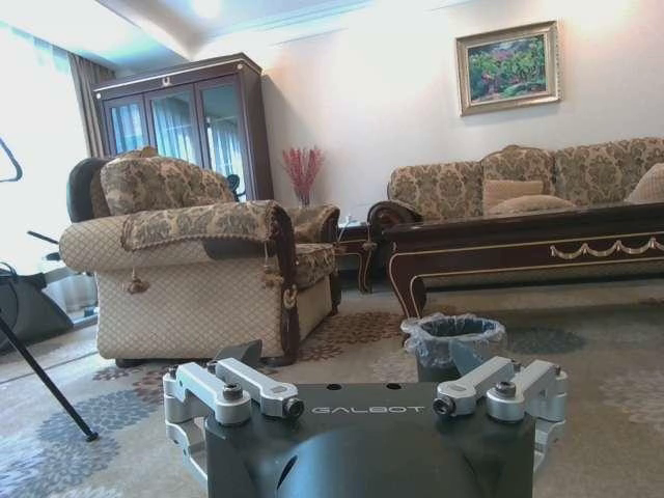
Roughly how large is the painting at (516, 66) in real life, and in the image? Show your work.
True size ≈ 78.0 cm
Edge pixels: (459, 75), (557, 60)
Size in the image = sqrt((557 - 459)^2 + (75 - 60)^2) = 99 px
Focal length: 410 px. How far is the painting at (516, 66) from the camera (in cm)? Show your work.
Distance from the camera = focal length * true size / size in the image = 410 * 78.0 / 99 = 323.0 cm
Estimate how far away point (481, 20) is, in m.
3.44
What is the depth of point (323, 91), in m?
3.80
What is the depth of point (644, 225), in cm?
144.0
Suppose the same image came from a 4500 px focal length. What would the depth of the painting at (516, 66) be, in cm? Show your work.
Distance from the camera = focal length * true size / size in the image = 4500 * 78.0 / 99 = 3545.5 cm
